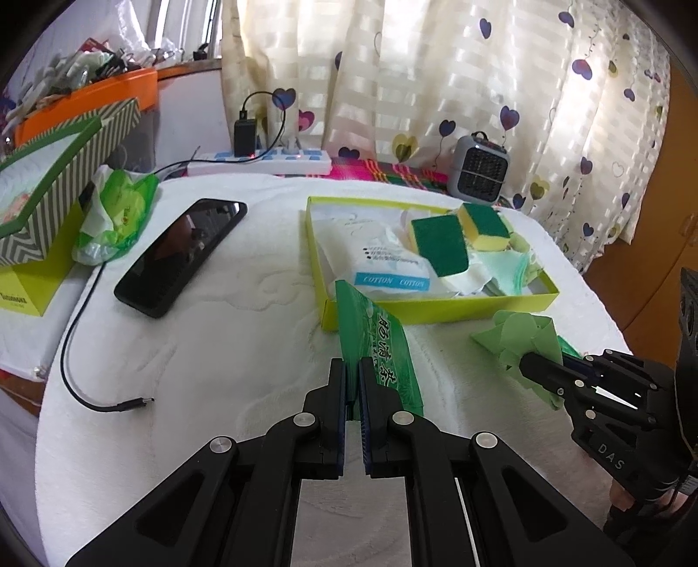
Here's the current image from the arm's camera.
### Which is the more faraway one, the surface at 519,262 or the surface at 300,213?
The surface at 300,213.

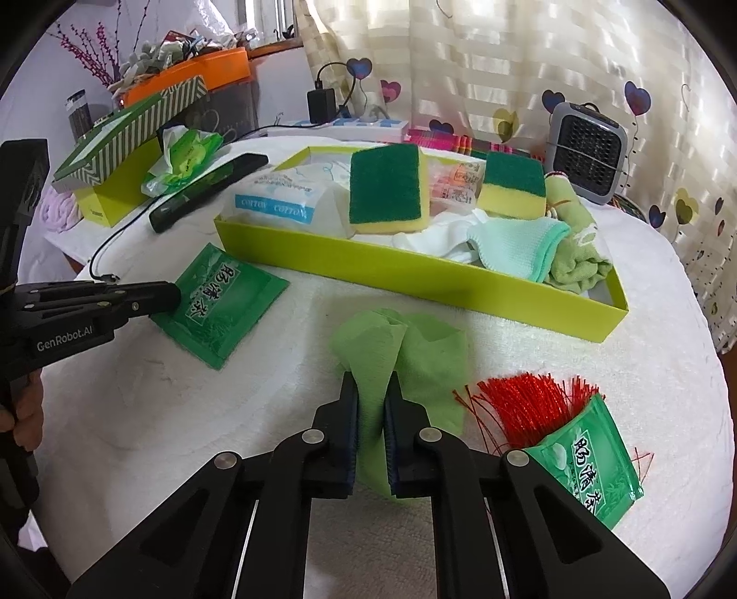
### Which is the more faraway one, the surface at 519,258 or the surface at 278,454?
The surface at 519,258.

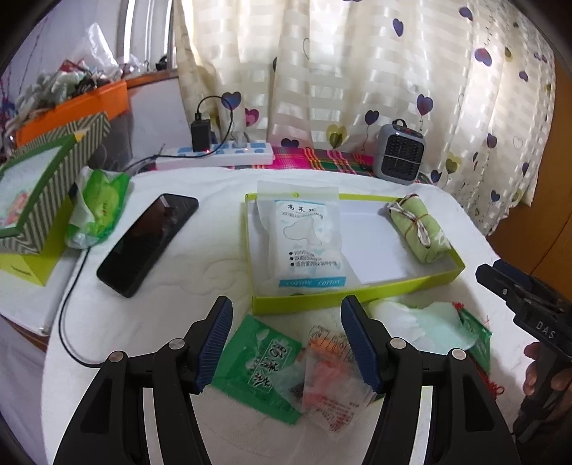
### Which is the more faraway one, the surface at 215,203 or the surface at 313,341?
The surface at 215,203.

